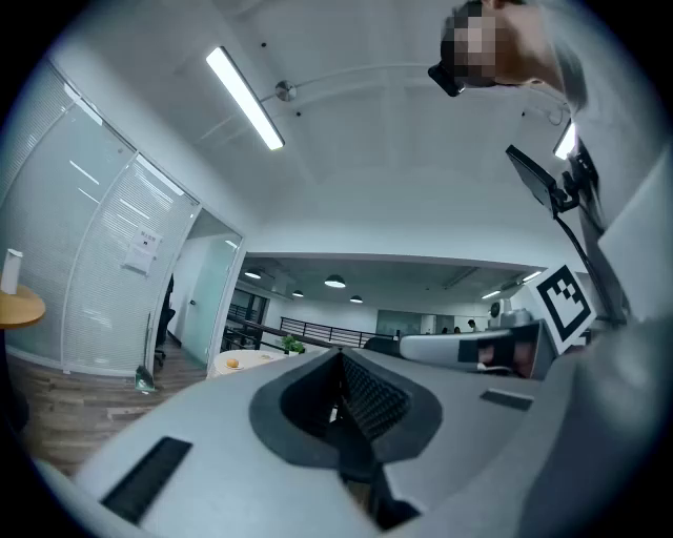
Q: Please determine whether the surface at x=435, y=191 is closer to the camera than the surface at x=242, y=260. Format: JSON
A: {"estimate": true}
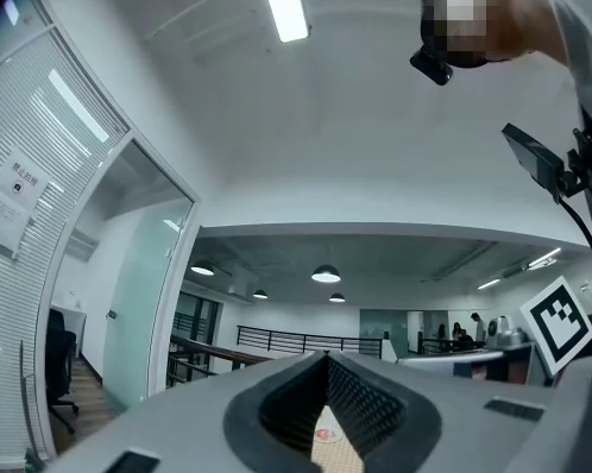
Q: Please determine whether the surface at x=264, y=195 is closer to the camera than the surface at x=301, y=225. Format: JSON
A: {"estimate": false}
